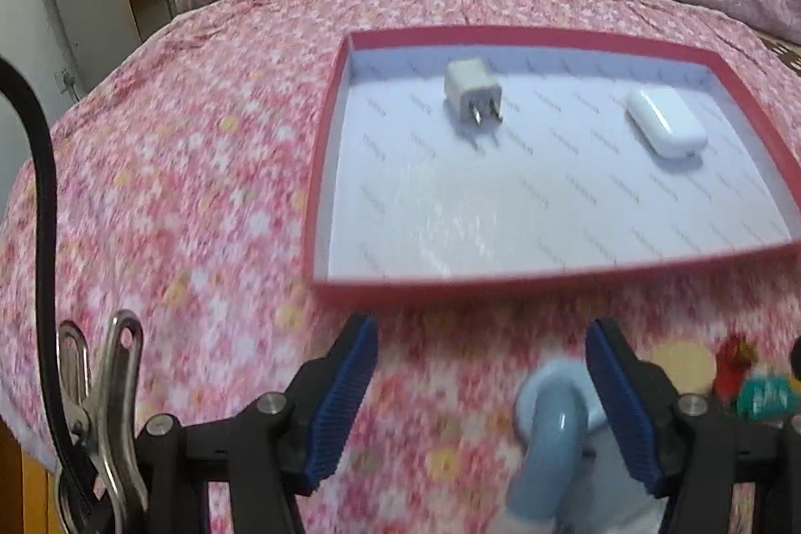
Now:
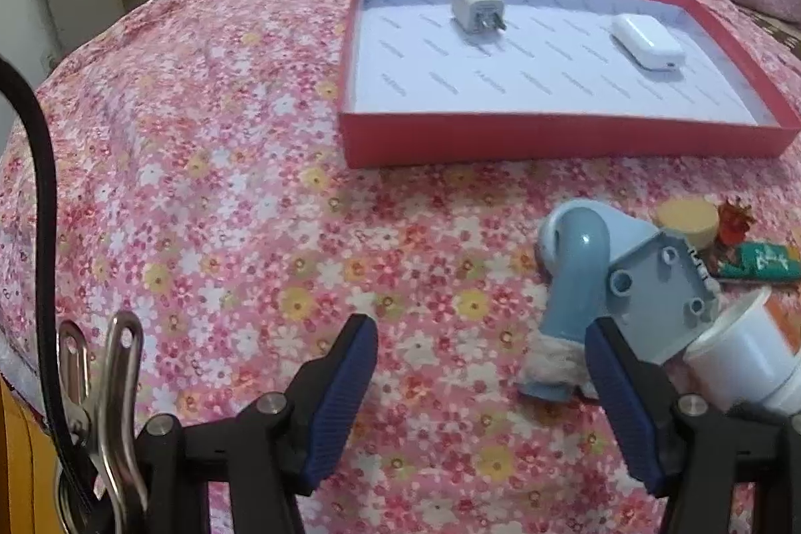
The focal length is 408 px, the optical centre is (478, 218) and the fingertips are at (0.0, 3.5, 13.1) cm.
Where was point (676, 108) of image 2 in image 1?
[692, 211]
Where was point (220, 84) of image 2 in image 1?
[198, 183]
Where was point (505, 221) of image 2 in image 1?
[484, 377]
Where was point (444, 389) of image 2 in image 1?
out of view
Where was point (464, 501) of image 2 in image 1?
out of view
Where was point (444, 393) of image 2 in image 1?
out of view
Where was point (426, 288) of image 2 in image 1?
[400, 447]
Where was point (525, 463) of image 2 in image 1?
out of view
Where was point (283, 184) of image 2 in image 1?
[259, 323]
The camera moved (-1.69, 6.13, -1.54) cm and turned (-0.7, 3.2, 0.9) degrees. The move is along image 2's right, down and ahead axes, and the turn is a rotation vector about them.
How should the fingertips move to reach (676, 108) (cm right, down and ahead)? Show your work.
Match in image 1: (692, 211)
Lens distortion: too large to triangulate
Estimated depth: about 23.3 cm
Right of the camera: about 12.7 cm
Down from the camera: about -7.0 cm
Offset = (right, down, depth) - fingertips = (12.7, -7.0, 23.3) - (0.0, 3.5, 13.1) = (12.7, -10.5, 10.2) cm
Between the fingers? no
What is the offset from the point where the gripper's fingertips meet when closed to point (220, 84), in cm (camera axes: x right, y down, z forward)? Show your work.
Match in image 1: (198, 183)
Lens distortion: too large to triangulate
Estimated depth: about 20.1 cm
Right of the camera: about -15.6 cm
Down from the camera: about -8.1 cm
Offset = (right, down, depth) - fingertips = (-15.6, -8.1, 20.1) - (0.0, 3.5, 13.1) = (-15.6, -11.6, 7.0) cm
Between the fingers? no
